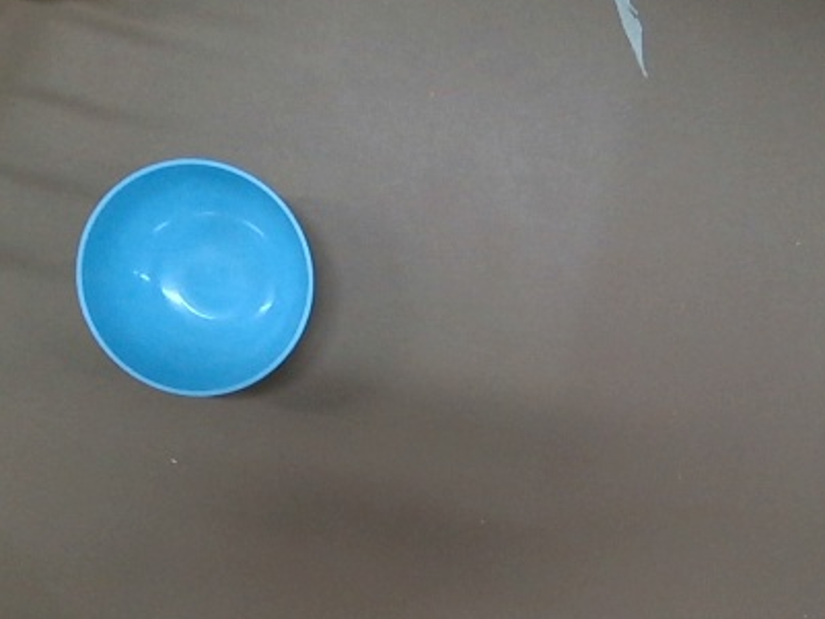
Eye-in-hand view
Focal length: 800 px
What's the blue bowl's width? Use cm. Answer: about 13.6 cm
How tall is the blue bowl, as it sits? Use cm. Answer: about 4.5 cm
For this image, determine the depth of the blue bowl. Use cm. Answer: about 49.5 cm
